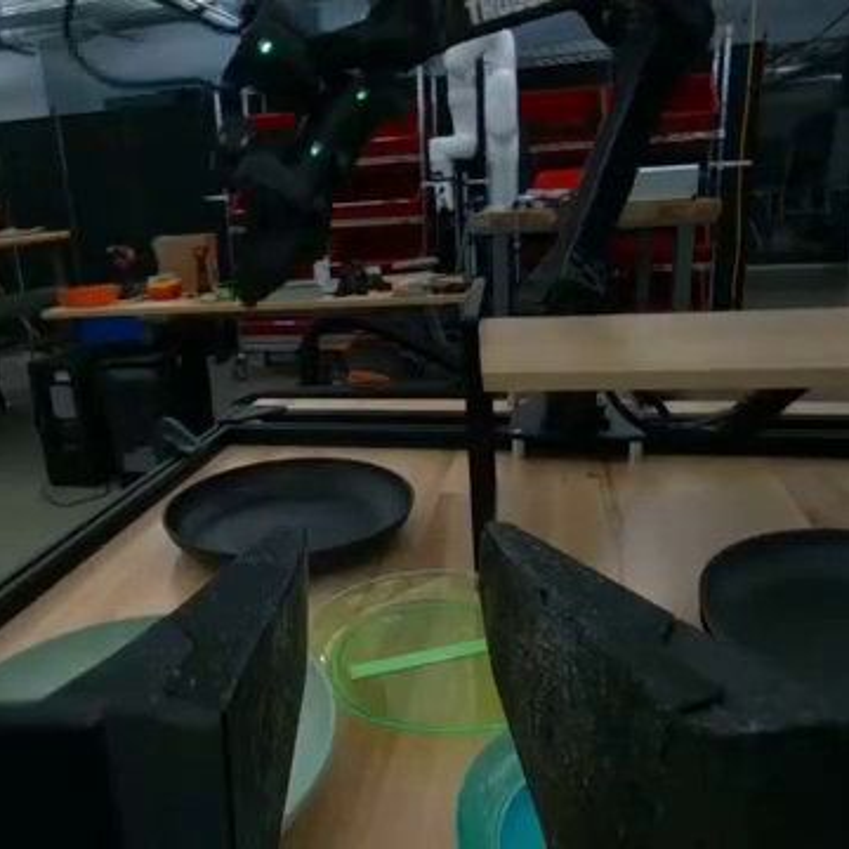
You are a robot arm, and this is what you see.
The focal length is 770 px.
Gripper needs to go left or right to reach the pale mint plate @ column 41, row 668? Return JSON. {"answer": "left"}
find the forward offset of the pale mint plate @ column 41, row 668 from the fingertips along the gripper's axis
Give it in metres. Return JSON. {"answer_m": 0.246}
